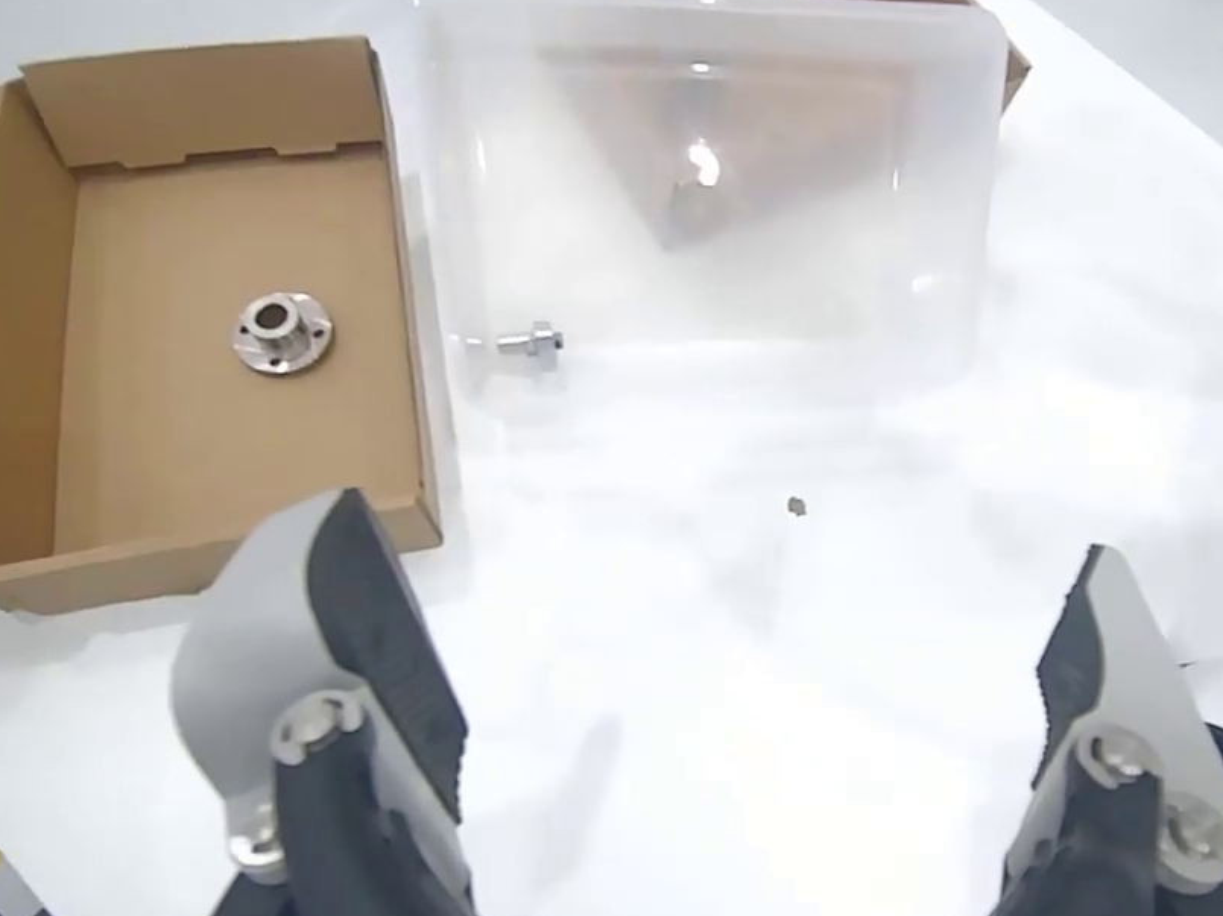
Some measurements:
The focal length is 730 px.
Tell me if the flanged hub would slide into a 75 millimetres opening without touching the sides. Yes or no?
Yes.
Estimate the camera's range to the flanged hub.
420 millimetres.
